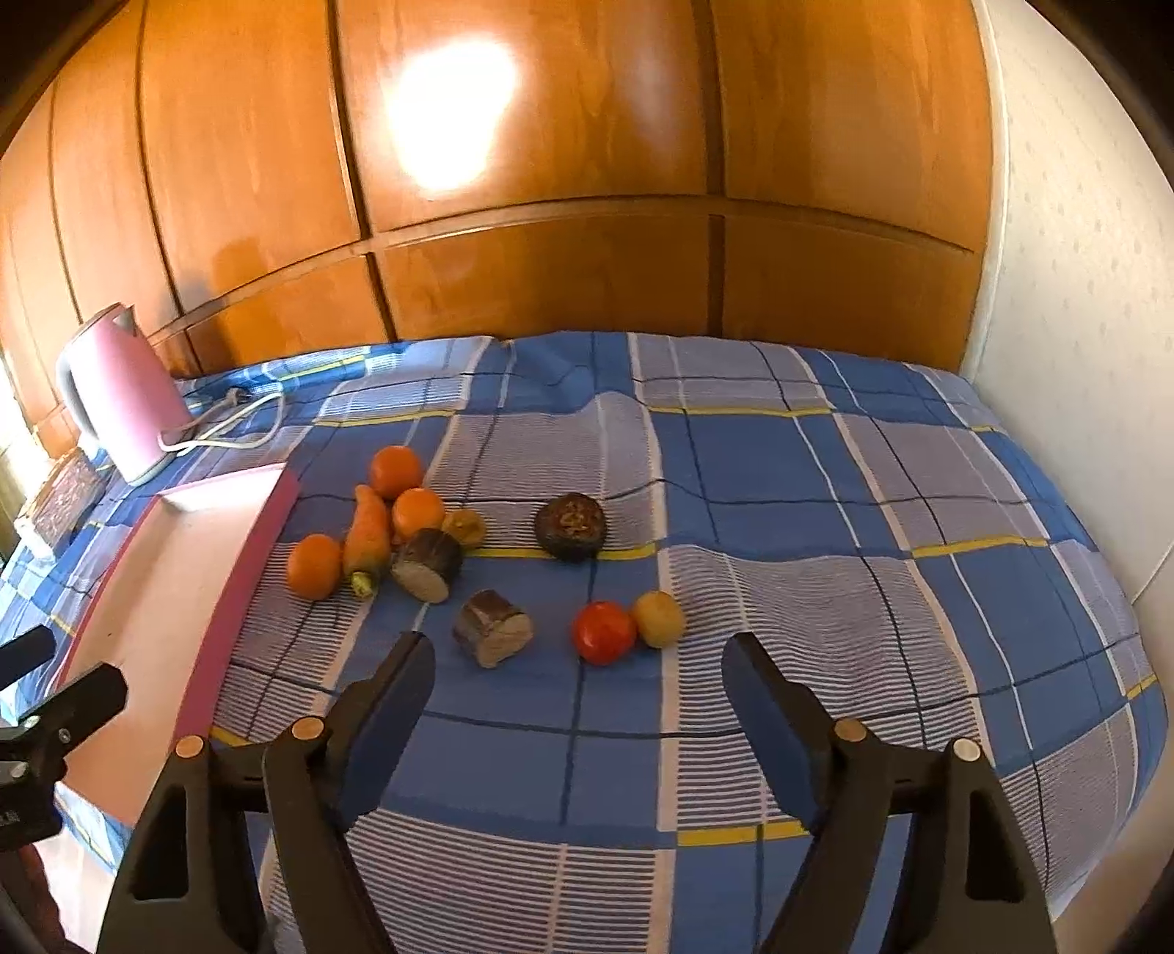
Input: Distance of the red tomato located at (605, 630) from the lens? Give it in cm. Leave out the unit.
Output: 20.0
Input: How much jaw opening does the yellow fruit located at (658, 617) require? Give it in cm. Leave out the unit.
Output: 2.2
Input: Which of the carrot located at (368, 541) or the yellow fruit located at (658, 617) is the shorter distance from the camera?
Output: yellow fruit
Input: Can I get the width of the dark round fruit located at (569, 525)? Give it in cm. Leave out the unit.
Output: 4.1
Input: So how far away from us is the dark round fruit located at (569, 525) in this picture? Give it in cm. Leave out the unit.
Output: 25.3
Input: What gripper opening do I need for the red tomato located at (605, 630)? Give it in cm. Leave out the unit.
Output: 2.9
